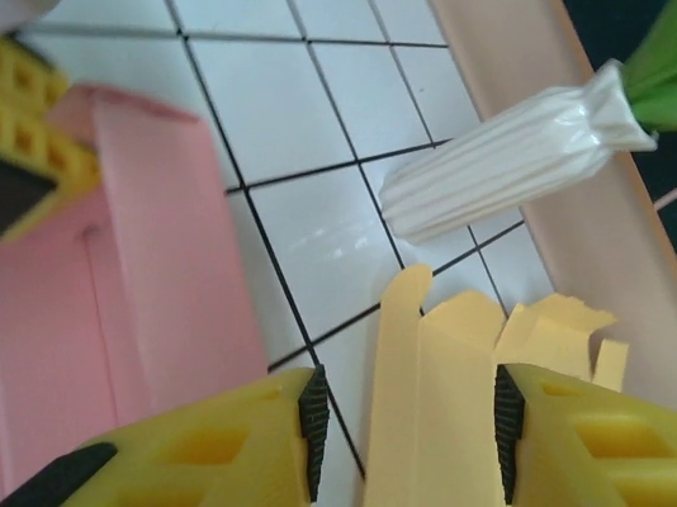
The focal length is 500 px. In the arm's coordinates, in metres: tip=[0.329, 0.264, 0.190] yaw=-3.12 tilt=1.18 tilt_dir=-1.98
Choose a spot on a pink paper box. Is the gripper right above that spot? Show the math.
Pink paper box: pixel (98, 349)
Where the gripper would land: (104, 455)
Offset right in the picture: about -0.014 m
Offset up in the picture: about 0.040 m
Picture right, in the arm's axes = (cos(yaw), sin(yaw)) = (cos(-3.12), sin(-3.12)) = (-1.000, -0.022)
Picture up, in the arm's axes = (-sin(yaw), cos(yaw)) = (0.022, -1.000)
Move = offset right * picture right + offset up * picture up = -0.014 * (-1.000, -0.022) + 0.040 * (0.022, -1.000) = (0.015, -0.040) m
Goal = tip + move = (0.329, 0.264) + (0.015, -0.040) = (0.344, 0.224) m
Distance to move = sqrt(0.015^2 + (-0.040)^2) = 0.043 m
Lined up (within 0.02 m)? 0.043 >= 0.02, so no
